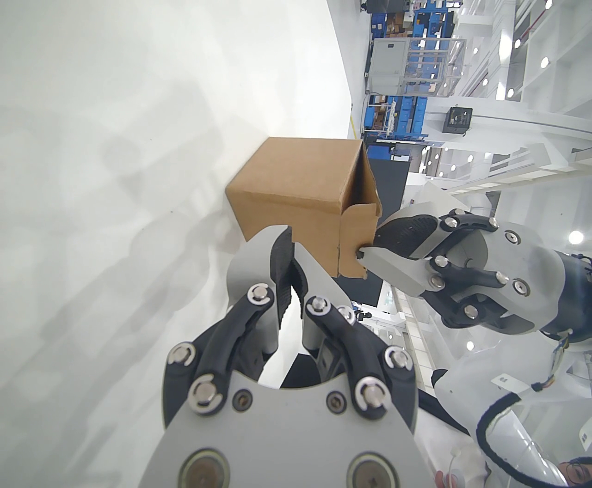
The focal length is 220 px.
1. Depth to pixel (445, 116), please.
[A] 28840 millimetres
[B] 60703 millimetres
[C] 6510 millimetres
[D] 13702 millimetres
C
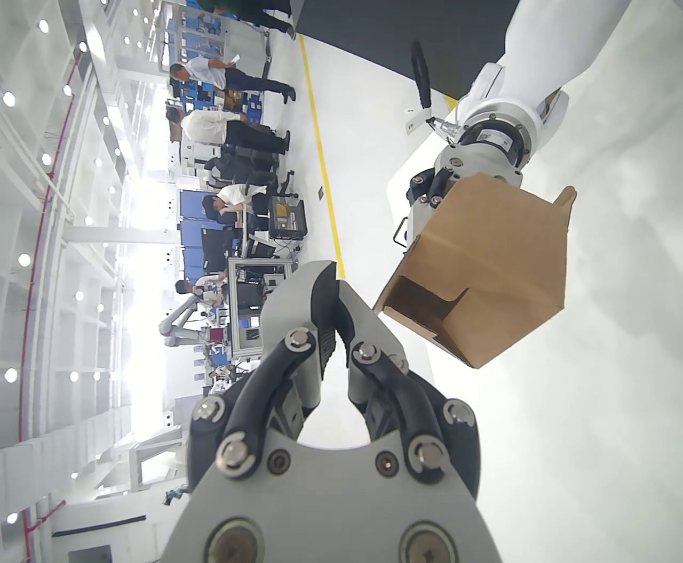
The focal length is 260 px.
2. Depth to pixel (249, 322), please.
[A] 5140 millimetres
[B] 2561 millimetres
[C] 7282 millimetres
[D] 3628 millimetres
D
